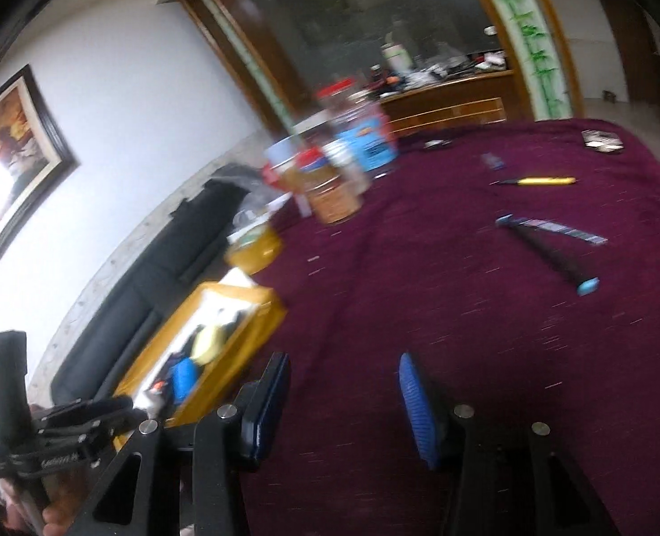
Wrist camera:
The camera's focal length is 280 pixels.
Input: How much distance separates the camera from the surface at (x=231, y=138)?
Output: ~1.644 meters
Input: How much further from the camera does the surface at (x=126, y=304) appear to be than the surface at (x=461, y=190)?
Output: ~0.647 meters
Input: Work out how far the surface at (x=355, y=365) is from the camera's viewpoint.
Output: ~0.254 meters
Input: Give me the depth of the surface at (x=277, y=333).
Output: ~0.347 meters
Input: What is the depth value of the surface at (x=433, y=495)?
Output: ~0.130 meters
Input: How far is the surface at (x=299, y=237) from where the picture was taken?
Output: ~0.533 meters
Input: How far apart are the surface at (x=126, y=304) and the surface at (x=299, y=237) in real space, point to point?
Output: ~1.059 meters
